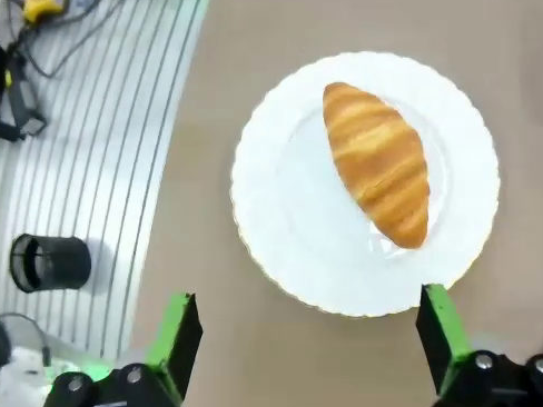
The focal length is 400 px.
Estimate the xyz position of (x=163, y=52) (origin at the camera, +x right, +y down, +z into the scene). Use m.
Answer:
(-0.168, -0.229, 0.570)

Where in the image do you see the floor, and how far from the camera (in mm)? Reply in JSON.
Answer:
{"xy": [56, 83], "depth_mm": 625}

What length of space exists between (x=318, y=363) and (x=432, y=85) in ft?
0.842

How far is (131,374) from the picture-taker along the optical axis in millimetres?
93

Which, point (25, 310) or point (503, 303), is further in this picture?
point (25, 310)

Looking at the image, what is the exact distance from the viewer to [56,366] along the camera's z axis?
519mm

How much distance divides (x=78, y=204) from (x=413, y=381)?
526 millimetres

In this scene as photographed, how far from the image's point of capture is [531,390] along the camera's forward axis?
0.079 metres

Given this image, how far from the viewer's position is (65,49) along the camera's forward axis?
2.073 ft

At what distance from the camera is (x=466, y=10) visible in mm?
322

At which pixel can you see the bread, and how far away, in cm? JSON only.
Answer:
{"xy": [378, 164], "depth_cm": 28.2}

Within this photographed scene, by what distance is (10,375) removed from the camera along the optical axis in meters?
0.486

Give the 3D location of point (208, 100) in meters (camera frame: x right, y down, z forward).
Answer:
(-0.062, -0.100, 0.378)

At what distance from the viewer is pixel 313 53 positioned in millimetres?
356

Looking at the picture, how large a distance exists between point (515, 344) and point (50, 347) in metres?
0.623

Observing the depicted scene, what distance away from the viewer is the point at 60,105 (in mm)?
615

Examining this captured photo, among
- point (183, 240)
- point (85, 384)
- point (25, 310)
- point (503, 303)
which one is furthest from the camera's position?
point (25, 310)

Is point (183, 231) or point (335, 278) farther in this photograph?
point (183, 231)

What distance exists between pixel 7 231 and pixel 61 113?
0.777ft
